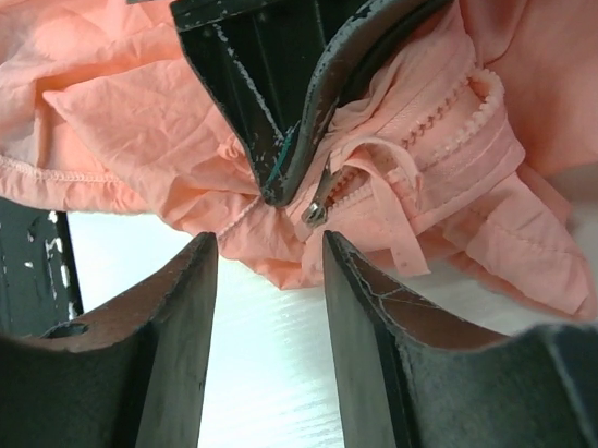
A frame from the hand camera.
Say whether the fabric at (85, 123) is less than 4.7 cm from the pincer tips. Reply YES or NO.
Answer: NO
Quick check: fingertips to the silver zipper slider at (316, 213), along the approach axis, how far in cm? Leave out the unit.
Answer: 2
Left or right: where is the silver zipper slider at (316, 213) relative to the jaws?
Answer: right
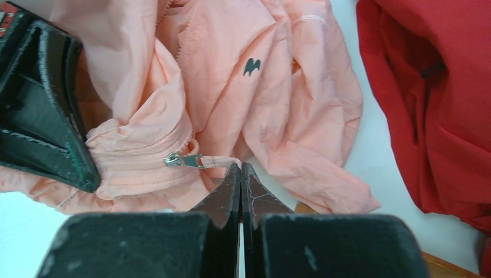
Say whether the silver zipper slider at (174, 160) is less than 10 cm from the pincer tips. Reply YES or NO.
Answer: YES
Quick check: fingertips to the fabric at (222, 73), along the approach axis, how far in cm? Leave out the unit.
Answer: 10
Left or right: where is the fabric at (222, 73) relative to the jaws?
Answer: left
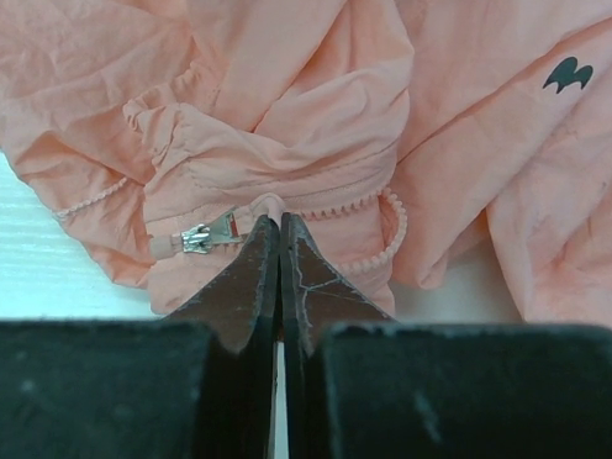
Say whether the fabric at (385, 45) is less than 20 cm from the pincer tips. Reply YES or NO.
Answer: YES
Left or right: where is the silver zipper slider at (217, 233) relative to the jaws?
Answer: left
